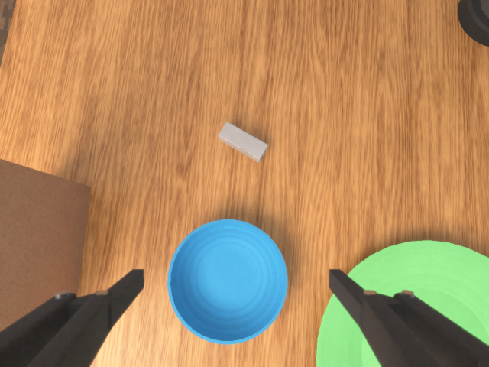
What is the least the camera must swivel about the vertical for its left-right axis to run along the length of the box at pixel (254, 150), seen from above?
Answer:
31°.
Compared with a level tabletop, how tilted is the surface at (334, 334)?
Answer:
19°.
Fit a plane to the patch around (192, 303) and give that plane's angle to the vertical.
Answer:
46°.
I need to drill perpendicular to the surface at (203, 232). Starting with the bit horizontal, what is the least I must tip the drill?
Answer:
29°.
